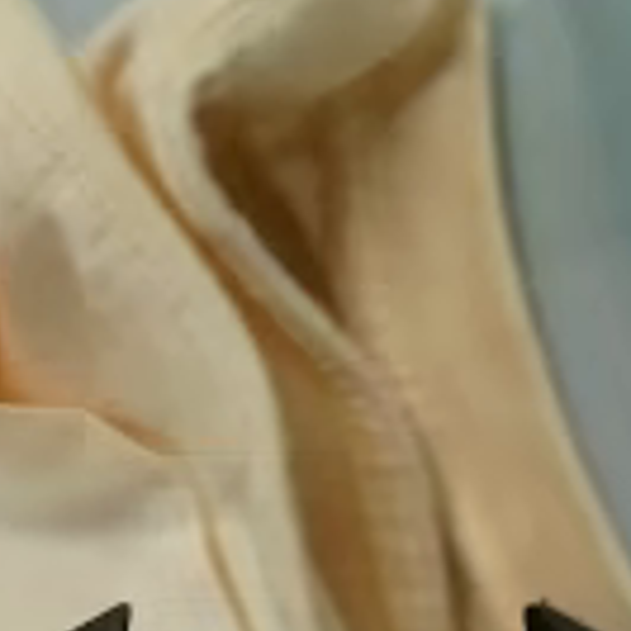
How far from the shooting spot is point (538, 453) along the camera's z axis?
6.74 inches

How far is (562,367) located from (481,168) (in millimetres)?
33

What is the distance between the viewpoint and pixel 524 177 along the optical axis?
163 millimetres

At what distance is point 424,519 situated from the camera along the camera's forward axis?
7.21 inches

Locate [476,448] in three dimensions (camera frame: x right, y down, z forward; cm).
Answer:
(2.7, 2.2, 17.8)

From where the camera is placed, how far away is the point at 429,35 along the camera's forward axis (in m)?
0.167

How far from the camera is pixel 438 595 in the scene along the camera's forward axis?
18.3 centimetres

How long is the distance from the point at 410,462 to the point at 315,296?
33 mm

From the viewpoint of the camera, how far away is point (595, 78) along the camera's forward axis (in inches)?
6.03

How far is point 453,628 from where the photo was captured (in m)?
0.184

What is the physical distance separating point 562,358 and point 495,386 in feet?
0.043

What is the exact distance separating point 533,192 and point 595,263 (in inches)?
0.56

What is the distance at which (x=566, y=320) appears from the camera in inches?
6.45

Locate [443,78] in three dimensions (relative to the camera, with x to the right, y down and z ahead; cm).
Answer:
(1.9, -3.5, 16.8)

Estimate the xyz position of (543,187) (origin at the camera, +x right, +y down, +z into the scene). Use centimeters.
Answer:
(3.3, -1.9, 16.2)

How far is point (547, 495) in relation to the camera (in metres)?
0.171

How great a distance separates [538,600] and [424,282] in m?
0.056

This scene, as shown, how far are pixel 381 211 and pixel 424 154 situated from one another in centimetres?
1.3
